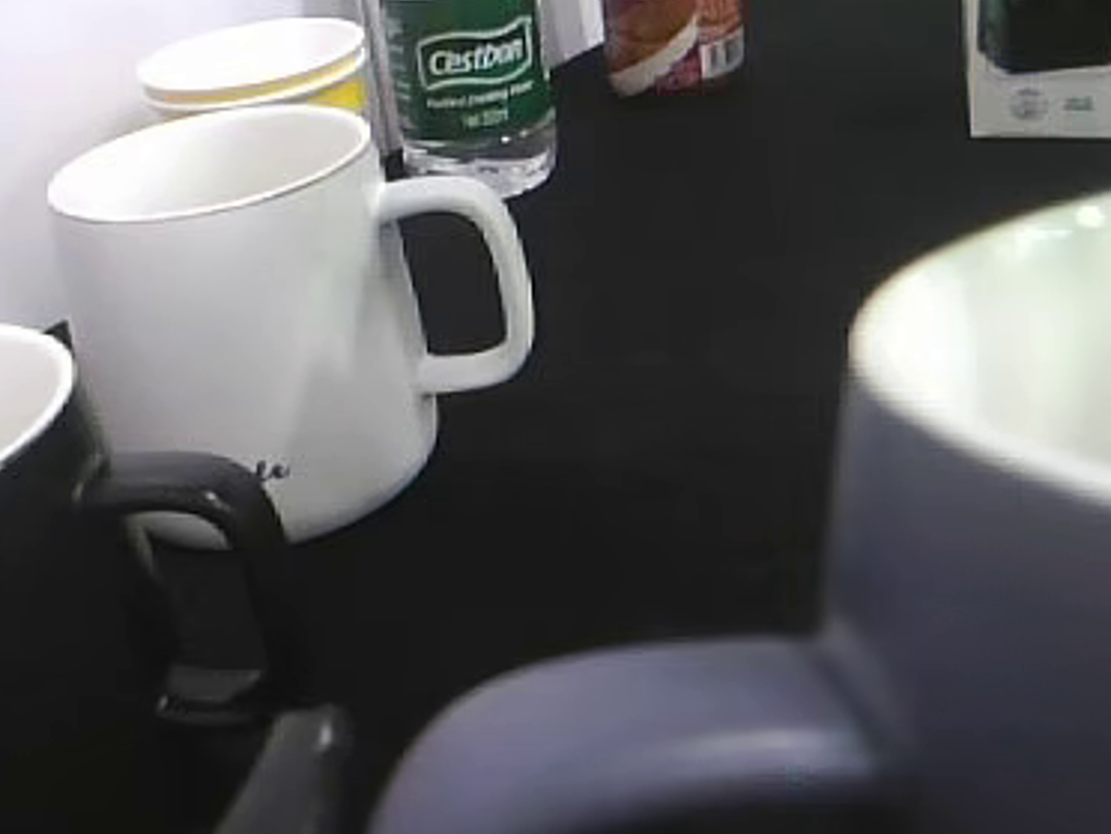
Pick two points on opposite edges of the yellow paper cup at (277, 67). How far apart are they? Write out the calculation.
Real size ≈ 7.2 cm
Edge pixels: (138, 70), (365, 66)
Apparent size = √((365 - 138)² + (70 - 66)²) = 227 px
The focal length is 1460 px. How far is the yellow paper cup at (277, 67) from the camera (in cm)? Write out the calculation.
Distance from the camera = focal length · real size / apparent size = 1460 · 7.2 / 227 = 46.3 cm
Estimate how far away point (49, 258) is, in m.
0.493
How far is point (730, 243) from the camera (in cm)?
45.3
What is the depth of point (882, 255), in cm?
42.6
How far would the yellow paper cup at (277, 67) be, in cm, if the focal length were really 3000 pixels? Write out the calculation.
Distance from the camera = focal length · real size / apparent size = 3000 · 7.2 / 227 = 95.2 cm
